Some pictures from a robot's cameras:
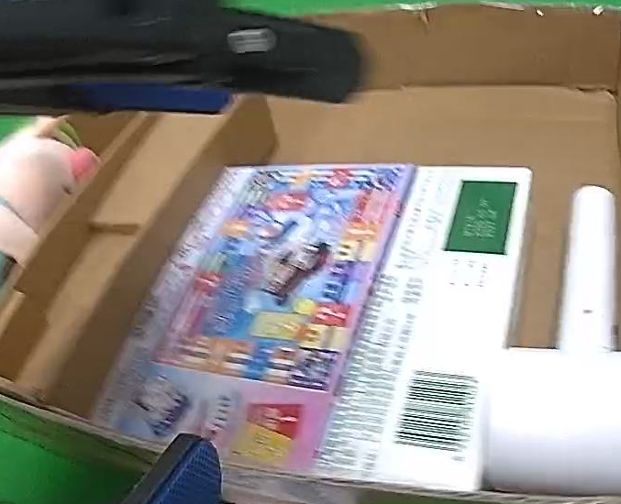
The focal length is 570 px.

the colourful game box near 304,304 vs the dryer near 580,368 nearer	The dryer.
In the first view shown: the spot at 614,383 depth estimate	185 mm.
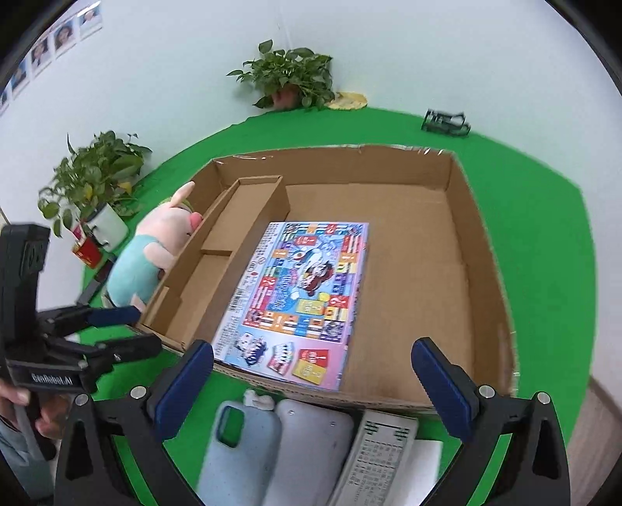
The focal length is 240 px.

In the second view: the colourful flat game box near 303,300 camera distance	241 mm.
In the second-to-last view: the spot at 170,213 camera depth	366 mm.
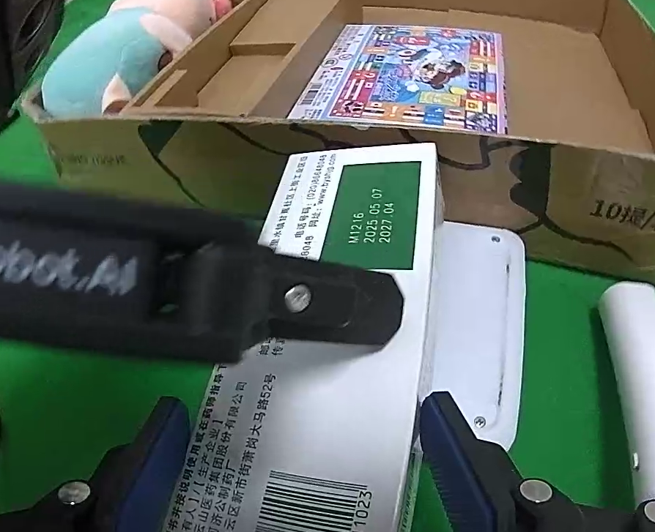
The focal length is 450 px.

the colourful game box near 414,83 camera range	280 mm.
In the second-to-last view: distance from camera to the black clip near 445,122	627 mm.
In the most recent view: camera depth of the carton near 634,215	176 mm.
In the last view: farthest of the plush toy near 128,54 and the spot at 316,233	The plush toy near 128,54.
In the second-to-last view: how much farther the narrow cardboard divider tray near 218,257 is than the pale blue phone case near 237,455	140 mm.
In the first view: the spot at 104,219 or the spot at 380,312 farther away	The spot at 104,219.
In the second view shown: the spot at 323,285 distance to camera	248 mm.
